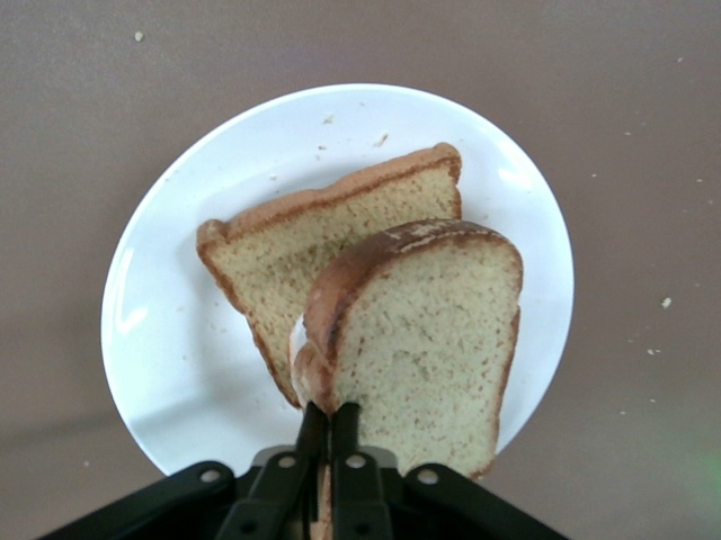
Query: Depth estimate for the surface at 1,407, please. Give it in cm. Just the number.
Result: 20.5
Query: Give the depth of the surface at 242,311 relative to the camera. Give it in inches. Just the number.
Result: 7.4
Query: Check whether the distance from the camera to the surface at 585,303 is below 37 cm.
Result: Yes
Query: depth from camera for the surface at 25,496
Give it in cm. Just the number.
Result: 22.0
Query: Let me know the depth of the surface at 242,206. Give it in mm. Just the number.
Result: 184
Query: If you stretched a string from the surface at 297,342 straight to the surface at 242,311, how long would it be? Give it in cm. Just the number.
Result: 3.1
